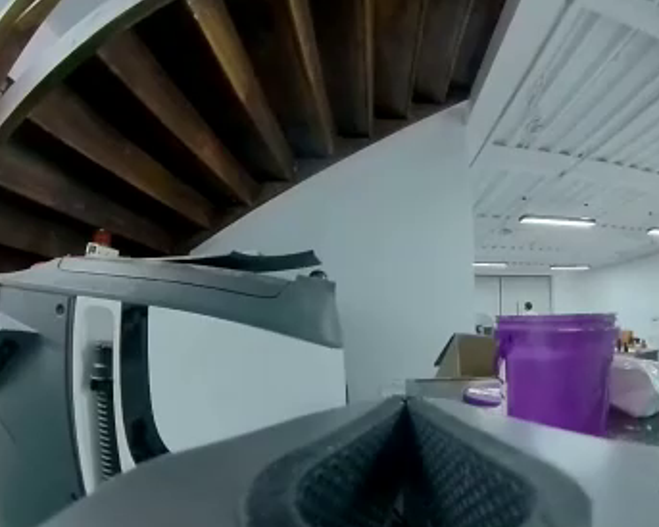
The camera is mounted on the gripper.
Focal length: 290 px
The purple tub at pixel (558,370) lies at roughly 24.1 centimetres from the camera.
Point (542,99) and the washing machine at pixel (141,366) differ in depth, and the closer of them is the washing machine at pixel (141,366).
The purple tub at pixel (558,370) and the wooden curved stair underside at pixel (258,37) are 124.9 centimetres apart.
